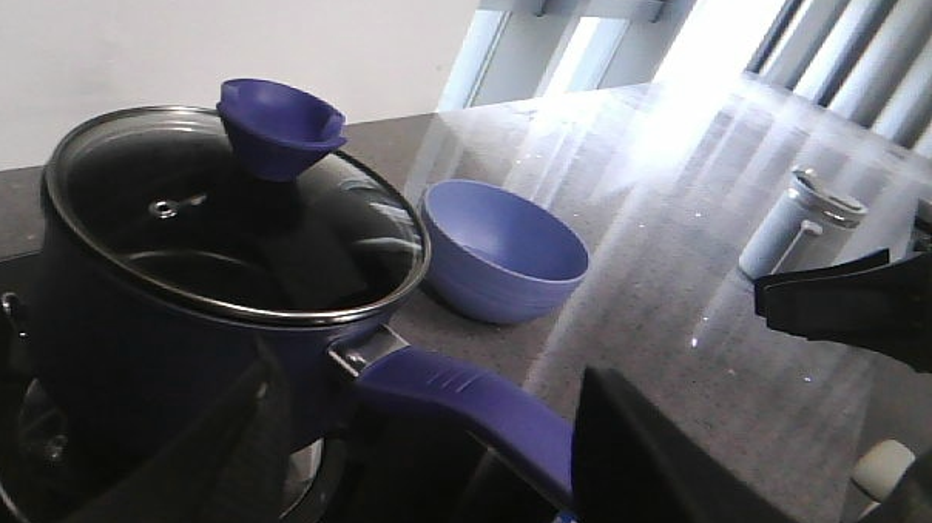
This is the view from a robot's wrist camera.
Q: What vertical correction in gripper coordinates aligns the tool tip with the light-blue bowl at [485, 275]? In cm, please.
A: 17.5 down
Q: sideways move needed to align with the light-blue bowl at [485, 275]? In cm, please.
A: 4.0 to the right
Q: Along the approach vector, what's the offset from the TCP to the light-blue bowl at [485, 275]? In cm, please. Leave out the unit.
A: 40.7
